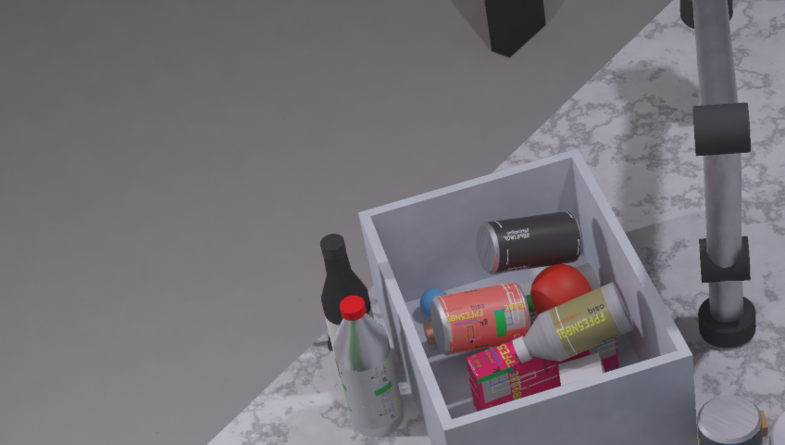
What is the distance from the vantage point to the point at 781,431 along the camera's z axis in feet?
7.450

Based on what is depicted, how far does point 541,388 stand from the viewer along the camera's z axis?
235.5 centimetres

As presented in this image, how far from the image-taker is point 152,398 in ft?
11.209

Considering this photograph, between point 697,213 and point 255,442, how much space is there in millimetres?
686

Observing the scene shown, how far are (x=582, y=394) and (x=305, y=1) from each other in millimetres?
2244

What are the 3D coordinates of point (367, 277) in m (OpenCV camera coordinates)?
(-0.046, 0.104, 3.565)

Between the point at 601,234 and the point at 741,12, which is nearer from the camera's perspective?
the point at 601,234

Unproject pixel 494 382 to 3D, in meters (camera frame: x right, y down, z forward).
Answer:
(0.125, 0.196, 2.318)

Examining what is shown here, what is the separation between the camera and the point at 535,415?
2168 mm

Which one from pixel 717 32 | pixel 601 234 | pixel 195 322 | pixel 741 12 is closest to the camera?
pixel 717 32

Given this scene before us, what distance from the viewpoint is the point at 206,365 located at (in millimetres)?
3457

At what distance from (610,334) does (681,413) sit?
12.6 centimetres

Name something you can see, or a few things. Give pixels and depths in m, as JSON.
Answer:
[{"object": "can", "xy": [529, 242], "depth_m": 2.364}]

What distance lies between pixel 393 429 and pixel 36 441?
119.2cm

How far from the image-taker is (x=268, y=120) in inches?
155.91

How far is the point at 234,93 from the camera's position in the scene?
4.048m

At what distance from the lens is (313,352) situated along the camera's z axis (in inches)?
98.62

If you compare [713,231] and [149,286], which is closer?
[713,231]
